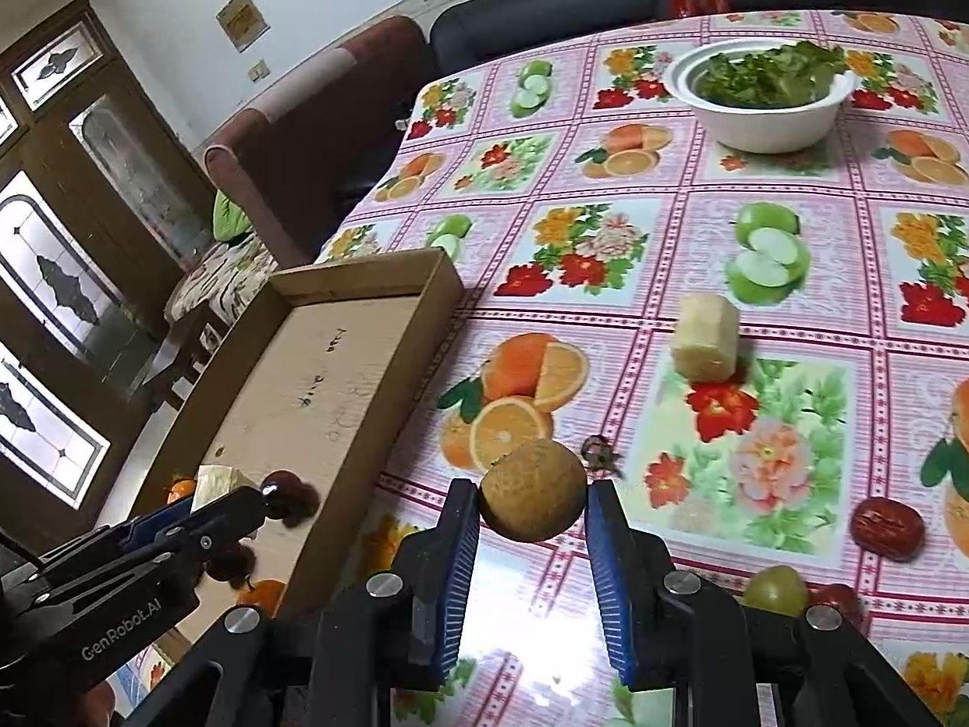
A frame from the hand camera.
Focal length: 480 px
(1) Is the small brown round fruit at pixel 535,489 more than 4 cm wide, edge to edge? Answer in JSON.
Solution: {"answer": false}
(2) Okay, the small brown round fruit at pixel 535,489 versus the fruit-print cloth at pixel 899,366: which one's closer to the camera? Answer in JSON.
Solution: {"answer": "small brown round fruit"}
